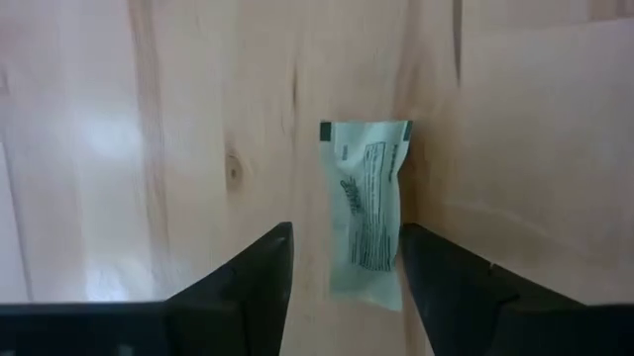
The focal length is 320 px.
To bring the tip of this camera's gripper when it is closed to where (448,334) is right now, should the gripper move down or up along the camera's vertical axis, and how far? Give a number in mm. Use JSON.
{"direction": "down", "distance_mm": 18}

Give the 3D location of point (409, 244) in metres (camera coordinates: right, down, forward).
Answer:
(0.027, 0.019, 0.098)

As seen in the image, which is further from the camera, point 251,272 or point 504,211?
point 504,211

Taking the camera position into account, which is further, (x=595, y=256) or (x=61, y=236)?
(x=61, y=236)

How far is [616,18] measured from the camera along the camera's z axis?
87 mm

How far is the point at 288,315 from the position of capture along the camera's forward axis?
129 mm

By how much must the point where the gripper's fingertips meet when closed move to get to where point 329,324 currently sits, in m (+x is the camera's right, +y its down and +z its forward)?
(-0.006, 0.037, 0.015)

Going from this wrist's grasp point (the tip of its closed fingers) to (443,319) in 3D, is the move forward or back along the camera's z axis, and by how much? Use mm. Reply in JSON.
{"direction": "back", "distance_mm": 31}

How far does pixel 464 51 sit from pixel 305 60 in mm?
53

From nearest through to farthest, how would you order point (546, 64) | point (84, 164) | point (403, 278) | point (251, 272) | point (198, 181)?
point (251, 272)
point (546, 64)
point (403, 278)
point (198, 181)
point (84, 164)

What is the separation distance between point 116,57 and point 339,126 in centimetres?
10.9

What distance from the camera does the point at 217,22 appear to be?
0.12 meters

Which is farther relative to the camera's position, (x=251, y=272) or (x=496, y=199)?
(x=496, y=199)

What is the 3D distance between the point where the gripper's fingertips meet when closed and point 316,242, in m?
0.02

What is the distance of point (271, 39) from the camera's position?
0.387ft

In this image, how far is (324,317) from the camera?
124 mm

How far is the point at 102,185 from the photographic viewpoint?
0.15 m

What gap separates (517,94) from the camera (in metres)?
0.10

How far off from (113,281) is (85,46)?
113 millimetres

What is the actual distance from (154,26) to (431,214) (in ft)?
0.44

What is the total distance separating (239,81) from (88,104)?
8.2 centimetres

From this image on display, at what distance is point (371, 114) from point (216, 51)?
0.07 m

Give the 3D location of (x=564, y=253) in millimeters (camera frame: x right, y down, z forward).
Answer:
(74, 22, 97)

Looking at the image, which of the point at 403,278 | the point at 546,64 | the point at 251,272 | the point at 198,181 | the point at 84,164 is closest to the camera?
the point at 251,272

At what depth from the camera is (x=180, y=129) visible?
135 mm

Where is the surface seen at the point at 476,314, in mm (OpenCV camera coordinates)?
(32, 27, 65)

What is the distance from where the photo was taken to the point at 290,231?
9.9 centimetres
